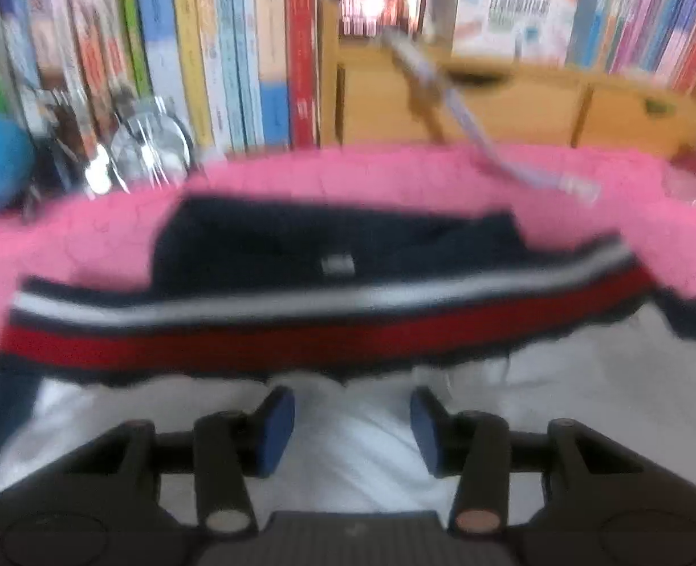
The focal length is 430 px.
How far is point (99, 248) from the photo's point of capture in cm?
25.2

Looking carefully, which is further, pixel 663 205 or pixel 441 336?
pixel 663 205

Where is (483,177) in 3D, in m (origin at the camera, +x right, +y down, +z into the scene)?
(0.107, -0.084, 0.320)

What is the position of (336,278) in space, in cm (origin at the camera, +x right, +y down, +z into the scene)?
(-0.5, -0.2, 18.7)

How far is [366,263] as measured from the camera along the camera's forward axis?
0.633ft

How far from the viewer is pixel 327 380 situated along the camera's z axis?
0.519 ft

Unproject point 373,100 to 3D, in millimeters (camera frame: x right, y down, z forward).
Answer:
(19, -140, 306)

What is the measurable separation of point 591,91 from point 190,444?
0.42 metres

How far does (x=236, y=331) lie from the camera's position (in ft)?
0.54

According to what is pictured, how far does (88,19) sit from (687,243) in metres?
0.53

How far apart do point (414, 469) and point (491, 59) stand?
0.32 metres

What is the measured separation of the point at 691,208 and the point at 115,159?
53.0 centimetres

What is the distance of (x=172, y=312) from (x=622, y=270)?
0.723 feet

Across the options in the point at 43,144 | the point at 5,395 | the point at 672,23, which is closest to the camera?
the point at 5,395

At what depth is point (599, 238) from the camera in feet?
0.68

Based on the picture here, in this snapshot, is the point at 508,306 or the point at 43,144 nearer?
the point at 508,306

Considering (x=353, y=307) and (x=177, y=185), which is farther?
(x=177, y=185)

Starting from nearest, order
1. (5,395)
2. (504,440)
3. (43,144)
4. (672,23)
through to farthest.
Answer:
(504,440)
(5,395)
(43,144)
(672,23)

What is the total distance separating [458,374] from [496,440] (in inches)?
3.27

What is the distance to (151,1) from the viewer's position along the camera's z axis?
0.25 m

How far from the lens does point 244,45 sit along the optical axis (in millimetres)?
291

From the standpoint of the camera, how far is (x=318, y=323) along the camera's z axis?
6.74 inches

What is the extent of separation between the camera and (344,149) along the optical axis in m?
0.33
